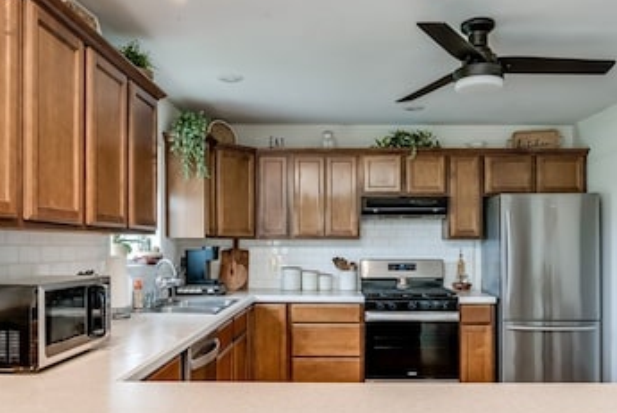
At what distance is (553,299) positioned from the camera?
3.97 metres

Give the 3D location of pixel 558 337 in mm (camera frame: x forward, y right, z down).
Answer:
(3955, 1909, 996)

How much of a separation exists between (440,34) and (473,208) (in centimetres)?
243

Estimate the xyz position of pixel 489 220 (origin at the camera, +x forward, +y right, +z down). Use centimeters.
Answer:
(443, 151, 13)

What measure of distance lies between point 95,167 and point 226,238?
2428 mm

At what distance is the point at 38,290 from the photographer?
1.66 metres

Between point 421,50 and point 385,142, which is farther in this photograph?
point 385,142

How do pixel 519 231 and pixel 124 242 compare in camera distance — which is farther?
pixel 519 231

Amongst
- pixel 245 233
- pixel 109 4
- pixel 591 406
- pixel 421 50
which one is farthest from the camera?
pixel 245 233

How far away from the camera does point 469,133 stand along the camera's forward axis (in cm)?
487

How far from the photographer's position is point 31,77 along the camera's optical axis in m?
1.68

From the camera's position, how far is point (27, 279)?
191 cm

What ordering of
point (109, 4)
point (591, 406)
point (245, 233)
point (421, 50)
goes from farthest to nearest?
point (245, 233), point (421, 50), point (109, 4), point (591, 406)

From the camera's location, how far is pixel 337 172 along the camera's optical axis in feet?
15.0

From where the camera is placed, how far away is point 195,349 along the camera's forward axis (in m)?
2.41

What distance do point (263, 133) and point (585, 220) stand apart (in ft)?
9.13

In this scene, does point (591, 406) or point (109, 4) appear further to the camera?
point (109, 4)

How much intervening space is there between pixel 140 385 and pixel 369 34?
2.00m

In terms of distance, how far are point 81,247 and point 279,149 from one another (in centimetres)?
215

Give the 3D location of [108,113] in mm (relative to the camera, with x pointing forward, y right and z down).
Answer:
(2245, -803, -368)

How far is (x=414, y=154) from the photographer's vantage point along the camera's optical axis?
4.51 m

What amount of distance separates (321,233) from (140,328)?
2.25 m

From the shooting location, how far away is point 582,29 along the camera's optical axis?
263cm
